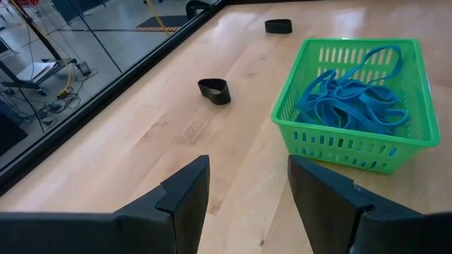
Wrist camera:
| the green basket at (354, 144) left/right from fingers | right 8.6 centimetres |
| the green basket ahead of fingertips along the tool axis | 6.3 centimetres |
